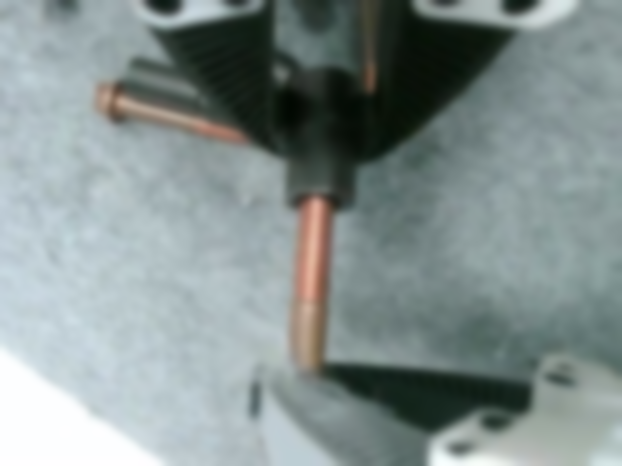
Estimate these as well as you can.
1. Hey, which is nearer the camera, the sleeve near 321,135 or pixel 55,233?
The sleeve near 321,135.
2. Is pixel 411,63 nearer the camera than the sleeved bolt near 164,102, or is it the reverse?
Pixel 411,63.
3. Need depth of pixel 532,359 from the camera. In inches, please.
About 9.4 inches.
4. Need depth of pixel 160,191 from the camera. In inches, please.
About 9.2 inches.
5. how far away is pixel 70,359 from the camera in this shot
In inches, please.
About 14.6 inches.
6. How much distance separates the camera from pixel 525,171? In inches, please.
About 7.0 inches.
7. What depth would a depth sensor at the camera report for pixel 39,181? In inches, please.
About 9.9 inches.
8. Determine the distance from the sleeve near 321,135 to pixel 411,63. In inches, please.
About 1.1 inches.
